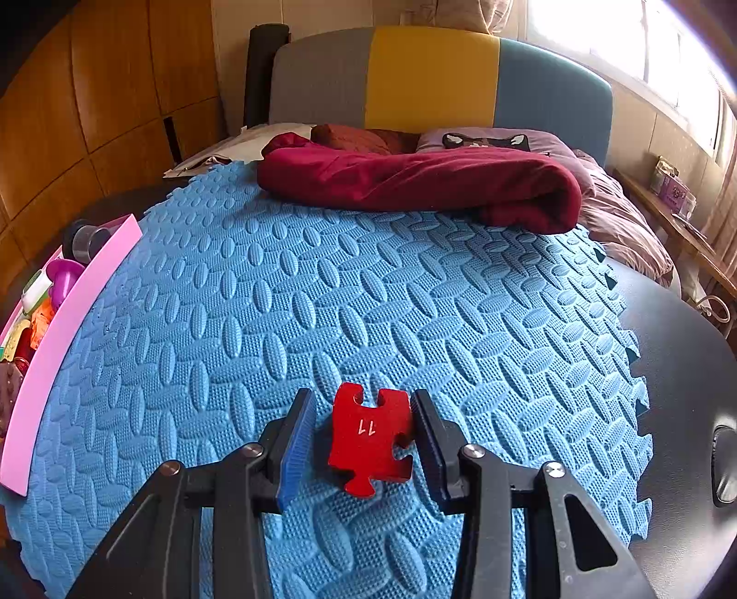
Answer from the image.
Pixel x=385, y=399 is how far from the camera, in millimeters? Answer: 113 millimeters
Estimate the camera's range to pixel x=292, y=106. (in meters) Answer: 0.737 meters
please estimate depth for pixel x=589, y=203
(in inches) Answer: 12.6 inches
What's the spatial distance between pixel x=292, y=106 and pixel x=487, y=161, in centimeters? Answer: 87.8 centimeters
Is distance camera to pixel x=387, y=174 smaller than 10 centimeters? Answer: no
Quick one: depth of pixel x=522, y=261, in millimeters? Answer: 201 millimeters
